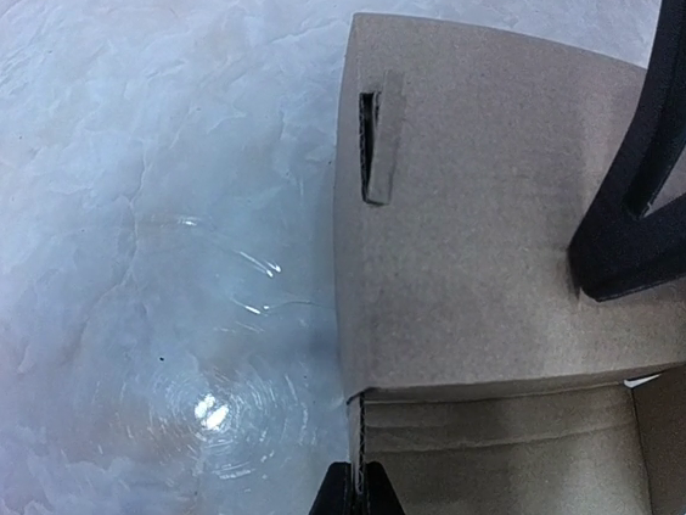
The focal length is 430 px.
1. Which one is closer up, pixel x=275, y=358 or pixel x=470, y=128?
pixel x=470, y=128
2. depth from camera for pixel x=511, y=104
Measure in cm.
8.9 centimeters
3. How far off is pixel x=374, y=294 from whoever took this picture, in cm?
7.3 centimeters
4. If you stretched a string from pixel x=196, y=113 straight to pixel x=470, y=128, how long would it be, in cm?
12.6 centimeters
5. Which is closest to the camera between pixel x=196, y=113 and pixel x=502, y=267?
pixel x=502, y=267
